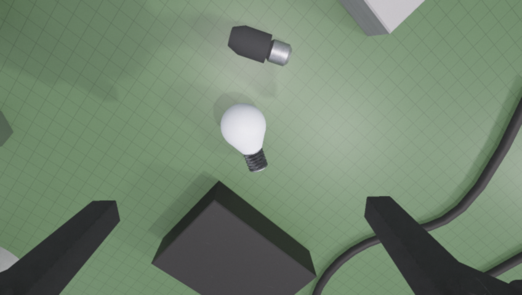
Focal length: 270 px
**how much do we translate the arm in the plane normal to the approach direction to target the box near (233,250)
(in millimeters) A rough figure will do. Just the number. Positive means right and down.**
(-12, 76)

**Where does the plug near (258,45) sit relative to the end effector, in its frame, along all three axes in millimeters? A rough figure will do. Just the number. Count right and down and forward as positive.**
(7, -60, 78)

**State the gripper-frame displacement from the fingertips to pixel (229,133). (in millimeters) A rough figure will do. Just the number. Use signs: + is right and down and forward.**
(-11, -10, 69)

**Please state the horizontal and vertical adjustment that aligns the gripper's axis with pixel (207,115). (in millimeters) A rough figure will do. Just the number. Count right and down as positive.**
(-29, -15)

